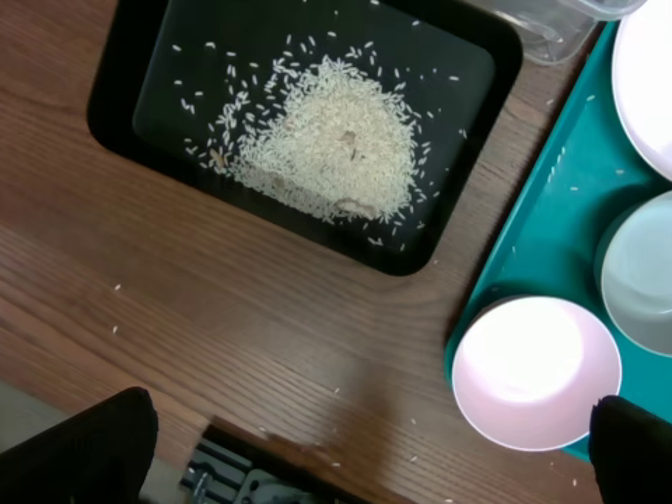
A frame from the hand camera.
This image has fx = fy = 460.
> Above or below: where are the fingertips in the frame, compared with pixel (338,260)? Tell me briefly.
In the frame, the fingertips are below pixel (338,260).
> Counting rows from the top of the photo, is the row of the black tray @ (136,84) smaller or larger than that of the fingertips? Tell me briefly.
The row number is smaller for the black tray @ (136,84).
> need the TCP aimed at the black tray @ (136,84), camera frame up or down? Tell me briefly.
Up in the wrist-cam view.
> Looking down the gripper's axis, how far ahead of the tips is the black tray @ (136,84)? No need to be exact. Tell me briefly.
30 cm or so.
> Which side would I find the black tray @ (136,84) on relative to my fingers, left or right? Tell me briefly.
Left!
